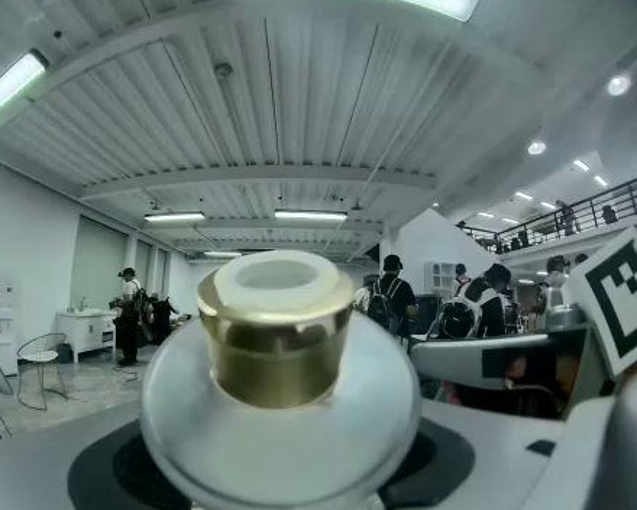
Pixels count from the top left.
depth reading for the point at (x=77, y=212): 229 centimetres.
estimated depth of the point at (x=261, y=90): 162 centimetres.
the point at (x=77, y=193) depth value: 213 centimetres.
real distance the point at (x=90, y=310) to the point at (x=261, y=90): 405 centimetres.
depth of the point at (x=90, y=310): 231 centimetres.
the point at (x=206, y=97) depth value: 157 centimetres.
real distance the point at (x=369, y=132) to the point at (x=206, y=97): 160 centimetres.
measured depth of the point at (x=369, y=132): 220 centimetres.
